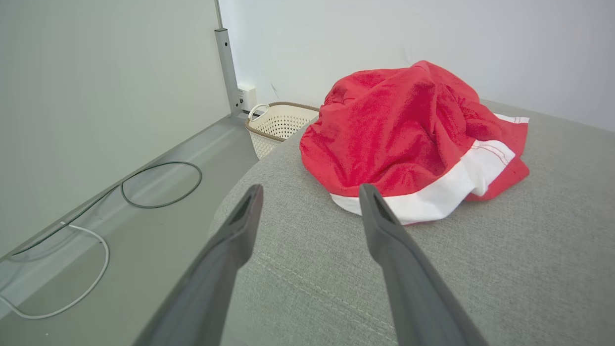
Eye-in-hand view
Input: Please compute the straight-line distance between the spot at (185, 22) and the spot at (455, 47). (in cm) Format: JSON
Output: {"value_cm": 70.7}
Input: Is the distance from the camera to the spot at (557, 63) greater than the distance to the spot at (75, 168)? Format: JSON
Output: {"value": false}
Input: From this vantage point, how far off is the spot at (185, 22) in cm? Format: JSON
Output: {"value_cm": 66.0}
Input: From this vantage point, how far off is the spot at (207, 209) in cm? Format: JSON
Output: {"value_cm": 69.6}
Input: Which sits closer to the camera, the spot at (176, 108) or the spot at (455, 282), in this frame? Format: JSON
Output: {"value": "spot at (455, 282)"}
